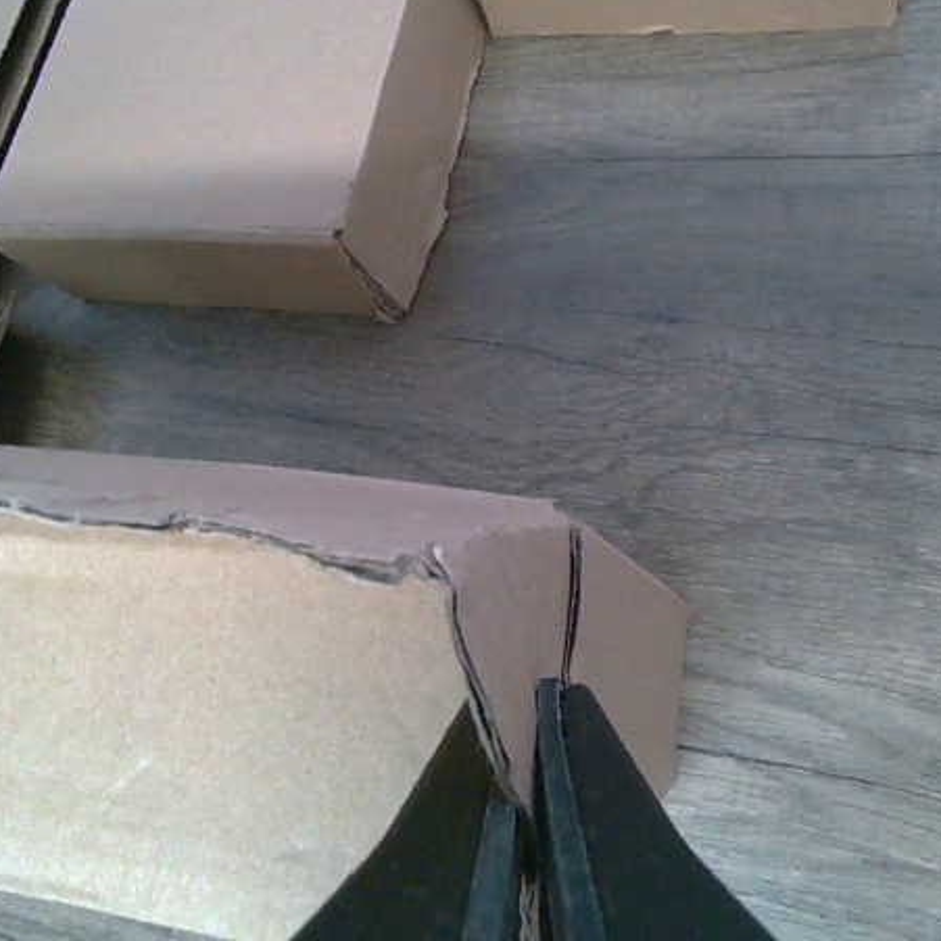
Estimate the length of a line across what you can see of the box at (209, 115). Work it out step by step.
Real size ≈ 19.7 cm
Opposite edges: (30, 104), (459, 132)
Size in pixels = √((459 − 30)² + (132 − 104)²) = 430 px
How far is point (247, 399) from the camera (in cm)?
36.3
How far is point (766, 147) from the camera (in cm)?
33.3
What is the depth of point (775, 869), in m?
0.25
